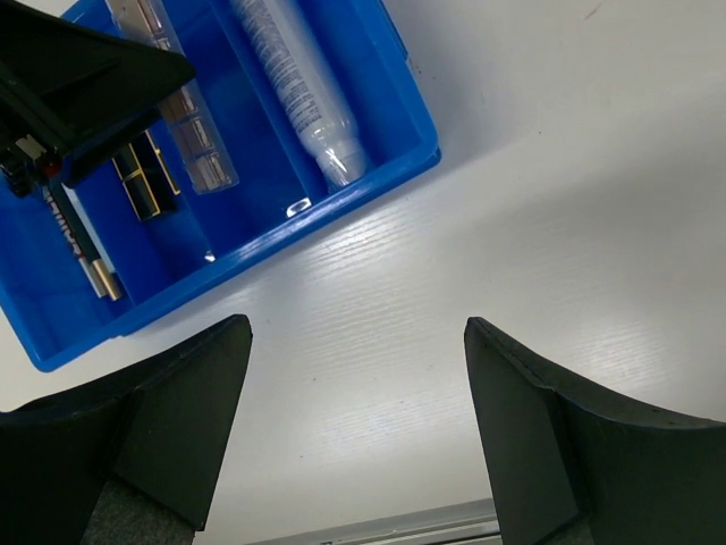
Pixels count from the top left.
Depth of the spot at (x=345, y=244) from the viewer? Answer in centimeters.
Depth: 35.4 cm.

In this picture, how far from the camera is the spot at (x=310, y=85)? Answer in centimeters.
Estimated at 29.3 cm.

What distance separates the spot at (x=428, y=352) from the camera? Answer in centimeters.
35.2 cm, roughly.

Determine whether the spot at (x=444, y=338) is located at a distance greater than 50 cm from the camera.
no

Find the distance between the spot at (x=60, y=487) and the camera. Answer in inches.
It's about 2.5 in away.

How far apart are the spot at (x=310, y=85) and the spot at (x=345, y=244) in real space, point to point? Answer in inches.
I get 4.7 in.

